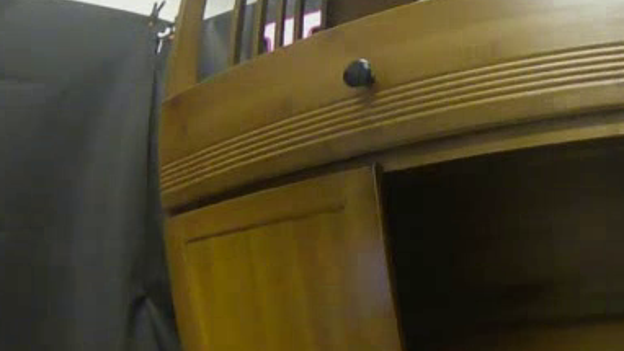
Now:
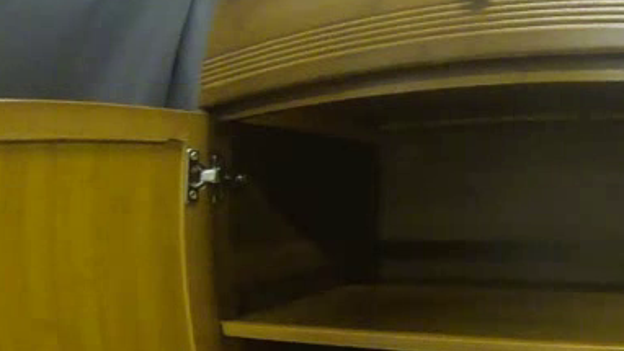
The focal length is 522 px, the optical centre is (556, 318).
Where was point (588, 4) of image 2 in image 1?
[461, 83]
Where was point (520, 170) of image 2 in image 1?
[467, 219]
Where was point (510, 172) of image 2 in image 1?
[459, 222]
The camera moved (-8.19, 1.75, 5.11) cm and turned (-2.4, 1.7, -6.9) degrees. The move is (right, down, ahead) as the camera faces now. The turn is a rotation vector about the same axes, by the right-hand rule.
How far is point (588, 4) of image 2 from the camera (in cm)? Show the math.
Same point in image 1: (461, 83)
Lens distortion: too large to triangulate
Depth ≈ 29.9 cm
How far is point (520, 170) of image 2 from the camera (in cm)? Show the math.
Same point in image 1: (467, 219)
Lens distortion: too large to triangulate
Depth ≈ 69.3 cm
